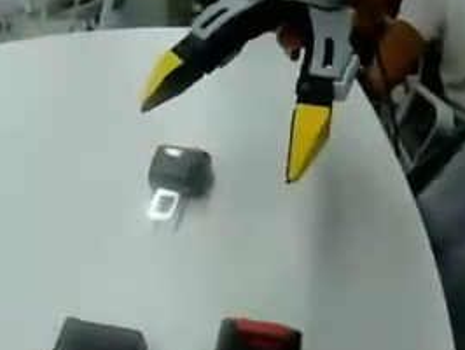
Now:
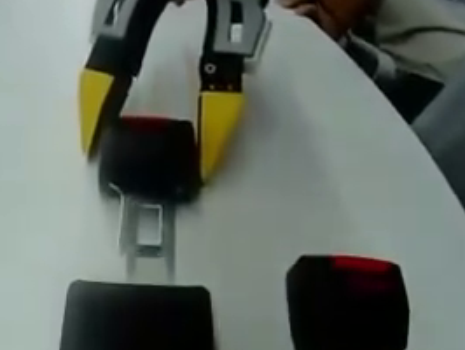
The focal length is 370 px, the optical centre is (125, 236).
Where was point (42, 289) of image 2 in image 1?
[65, 314]
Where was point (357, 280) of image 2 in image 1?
[256, 340]
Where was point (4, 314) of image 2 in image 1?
[40, 325]
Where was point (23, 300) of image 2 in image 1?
[53, 319]
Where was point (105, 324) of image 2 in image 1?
[80, 339]
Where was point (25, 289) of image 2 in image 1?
[55, 312]
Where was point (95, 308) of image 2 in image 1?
[77, 329]
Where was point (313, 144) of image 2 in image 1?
[300, 220]
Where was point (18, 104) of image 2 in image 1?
[77, 175]
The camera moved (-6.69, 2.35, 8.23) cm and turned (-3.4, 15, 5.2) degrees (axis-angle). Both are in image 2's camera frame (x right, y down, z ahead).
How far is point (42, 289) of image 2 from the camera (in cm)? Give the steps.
Match in image 1: (65, 314)
Lens distortion: small
With the camera's turn undone = (65, 314) rotated by (3.4, -15, -5.2) degrees = (-33, 306)
Disparity in x = -33 − 42 = -75 px
Pixels from centre = -33 − 125 = -158 px
Depth = (focal length × move right − pixels from centre × move ahead) ÷ disparity = (370 × (-6.69) − (-158) × 8.23) ÷ (-75) = (-2475.3 − (-1300.34)) ÷ (-75) = -1174.96 ÷ (-75) = 15.7 cm
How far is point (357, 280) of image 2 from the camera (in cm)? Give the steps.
Match in image 1: (256, 340)
Lens distortion: too large to triangulate
Depth by eye ≈ 12.5 cm
